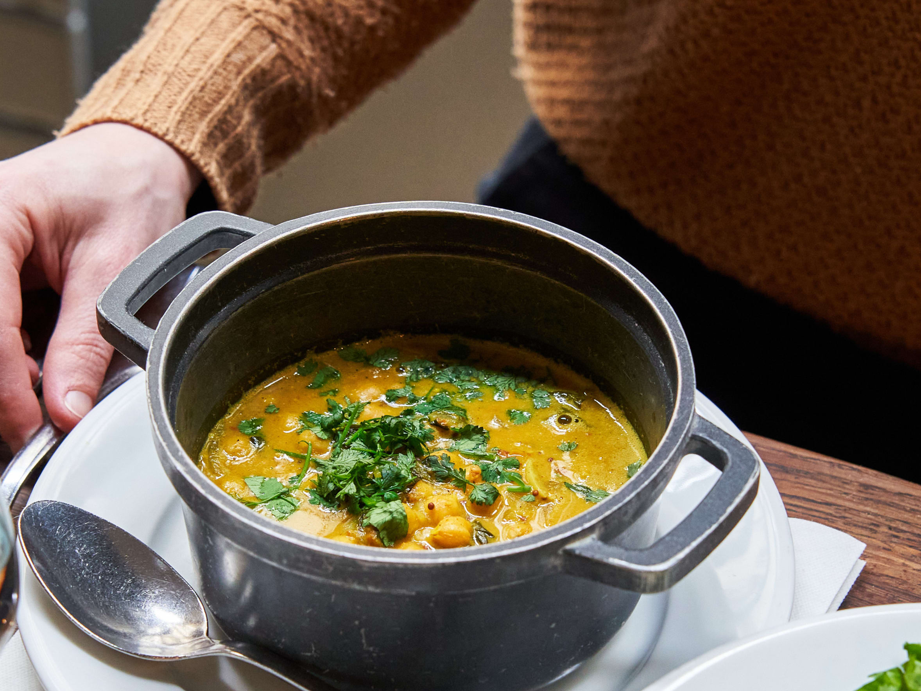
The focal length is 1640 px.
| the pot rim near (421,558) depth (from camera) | 423 millimeters |
